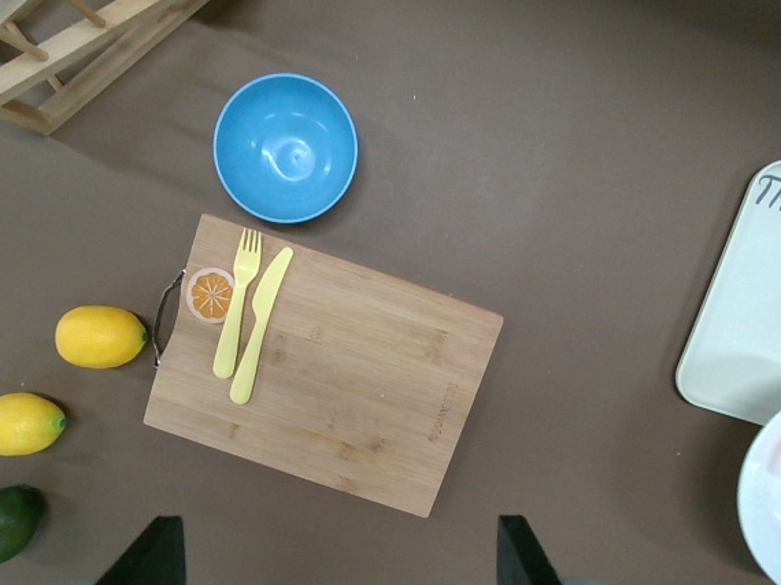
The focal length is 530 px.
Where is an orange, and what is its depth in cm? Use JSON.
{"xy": [211, 285], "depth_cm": 54.7}
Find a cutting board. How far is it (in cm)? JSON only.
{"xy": [373, 365], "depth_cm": 55.8}
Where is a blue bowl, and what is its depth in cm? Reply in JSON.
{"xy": [284, 136], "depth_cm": 52.5}
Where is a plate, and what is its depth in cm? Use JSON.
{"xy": [774, 488], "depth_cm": 57.8}
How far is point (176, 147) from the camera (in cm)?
54.3
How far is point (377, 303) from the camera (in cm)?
54.9
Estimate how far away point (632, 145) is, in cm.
53.5
